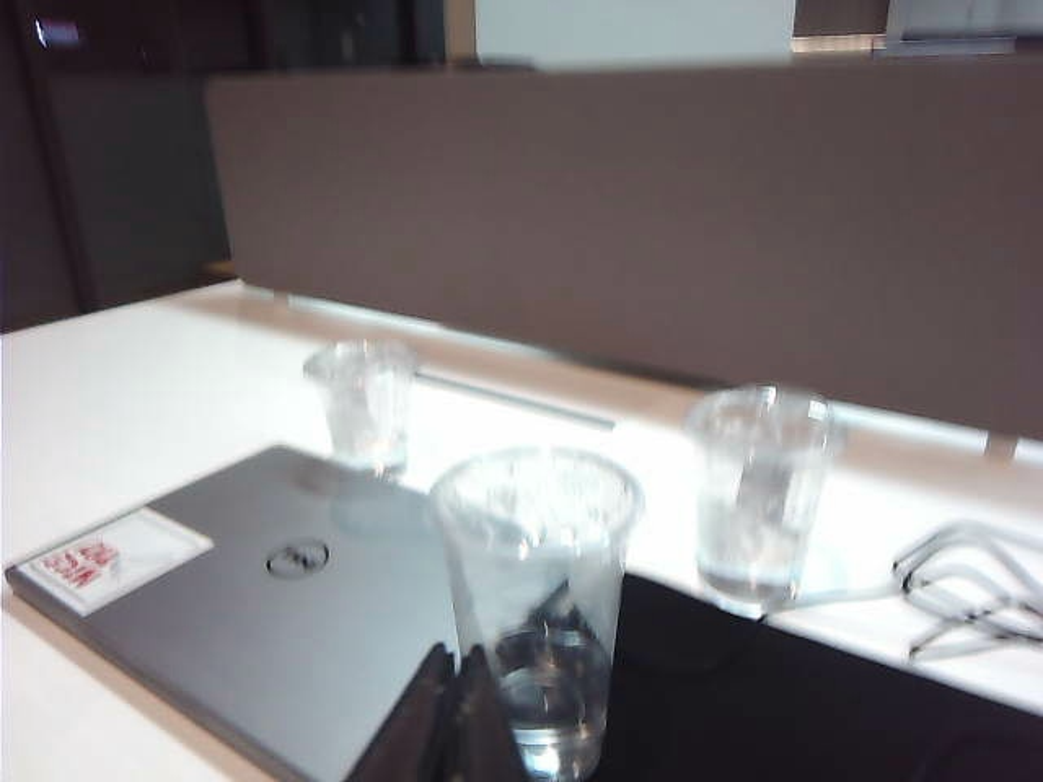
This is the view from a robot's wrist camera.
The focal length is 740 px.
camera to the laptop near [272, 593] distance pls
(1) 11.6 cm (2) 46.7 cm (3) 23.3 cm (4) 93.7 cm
(2)
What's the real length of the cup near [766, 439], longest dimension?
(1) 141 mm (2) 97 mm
(1)
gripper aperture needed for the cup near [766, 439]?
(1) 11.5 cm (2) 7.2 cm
(2)
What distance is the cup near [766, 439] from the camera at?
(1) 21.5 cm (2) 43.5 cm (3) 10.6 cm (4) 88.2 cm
(2)
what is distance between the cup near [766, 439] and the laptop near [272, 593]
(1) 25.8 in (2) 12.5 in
(2)
